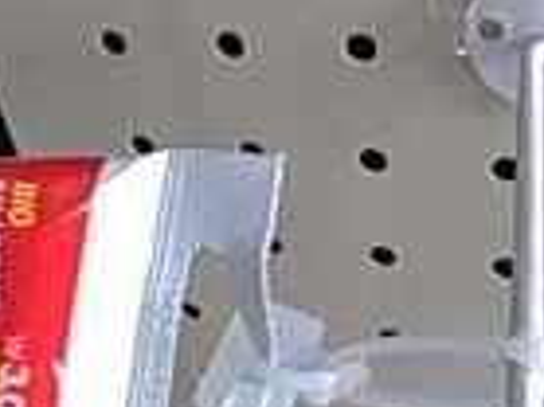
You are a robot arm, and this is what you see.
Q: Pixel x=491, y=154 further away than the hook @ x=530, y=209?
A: yes
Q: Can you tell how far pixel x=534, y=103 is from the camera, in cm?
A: 14.2 centimetres.
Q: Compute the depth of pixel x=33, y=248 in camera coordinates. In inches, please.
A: Its depth is about 4.5 inches.
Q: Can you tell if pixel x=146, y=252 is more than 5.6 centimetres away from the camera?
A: yes
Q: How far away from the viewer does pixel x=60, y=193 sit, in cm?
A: Around 11.6 centimetres.
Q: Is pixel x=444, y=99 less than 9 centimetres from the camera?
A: no
